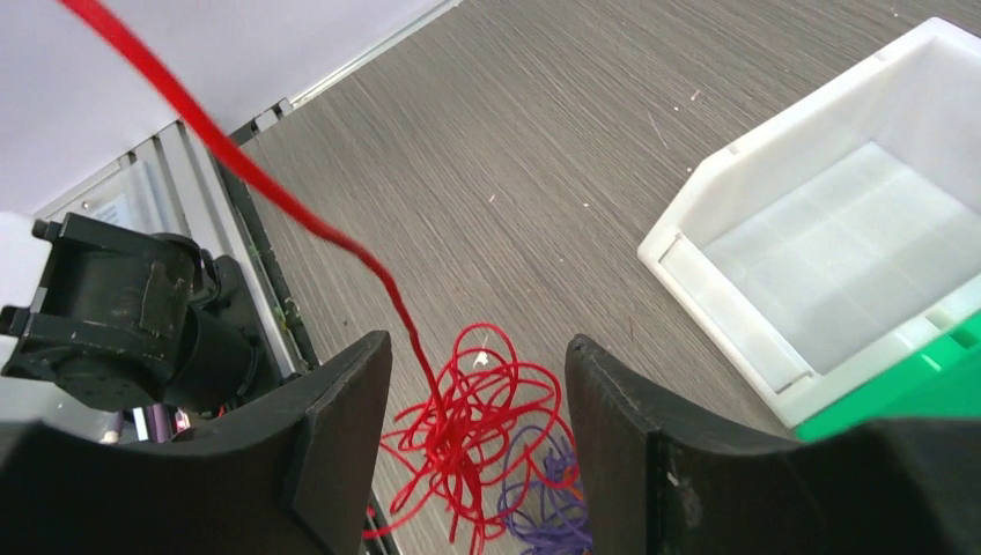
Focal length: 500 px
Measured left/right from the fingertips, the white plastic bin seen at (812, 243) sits 20 cm right.
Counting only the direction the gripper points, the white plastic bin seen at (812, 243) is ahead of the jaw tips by 12 cm.
